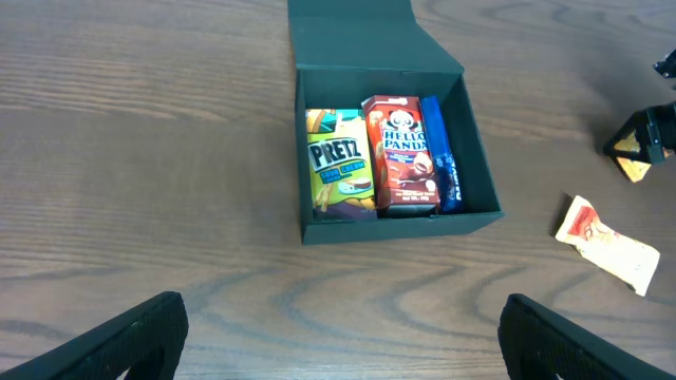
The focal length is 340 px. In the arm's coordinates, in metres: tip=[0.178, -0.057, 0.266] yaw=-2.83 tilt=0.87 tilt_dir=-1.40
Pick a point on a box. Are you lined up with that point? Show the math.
Box: pixel (367, 53)
Spot straight below the gripper: (294, 329)
Gap right in the picture ~ 0.067 m
Gap up in the picture ~ 0.312 m
Picture right, in the arm's axes = (cos(yaw), sin(yaw)) = (cos(-2.83), sin(-2.83)) = (-0.952, -0.307)
Picture up, in the arm's axes = (-sin(yaw), cos(yaw)) = (0.307, -0.952)
Move = gap right * picture right + gap up * picture up = 0.067 * (-0.952, -0.307) + 0.312 * (0.307, -0.952) = (0.032, -0.318) m
Goal = tip + move = (0.178, -0.057) + (0.032, -0.318) = (0.210, -0.375) m
Distance to move = sqrt(0.032**2 + (-0.318)**2) = 0.320 m
Lined up (within 0.02 m)? 0.320 >= 0.02, so no
